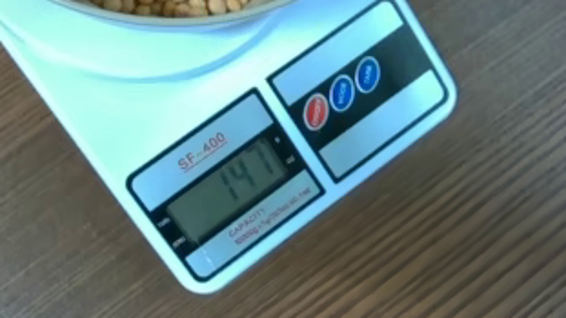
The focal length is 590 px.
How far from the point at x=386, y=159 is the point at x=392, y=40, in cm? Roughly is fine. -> Roughly 5 cm.
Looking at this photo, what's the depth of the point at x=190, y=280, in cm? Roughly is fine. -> I'd estimate 25 cm.
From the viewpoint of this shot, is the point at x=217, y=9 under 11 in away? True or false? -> true
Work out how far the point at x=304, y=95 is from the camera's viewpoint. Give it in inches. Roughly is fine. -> It's roughly 10 in from the lens.
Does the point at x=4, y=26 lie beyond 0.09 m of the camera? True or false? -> true
